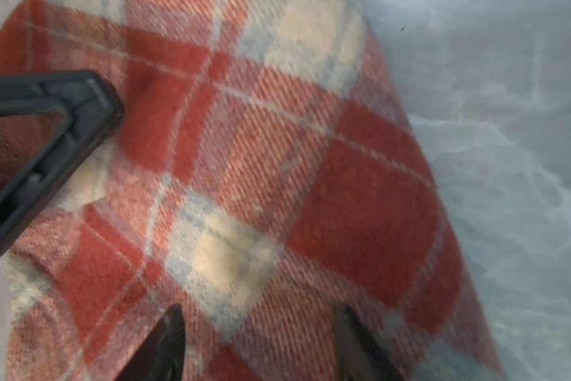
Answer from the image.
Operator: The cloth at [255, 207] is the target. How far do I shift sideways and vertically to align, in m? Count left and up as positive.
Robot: 0.000, 0.025
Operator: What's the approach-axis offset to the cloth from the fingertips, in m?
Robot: 0.021
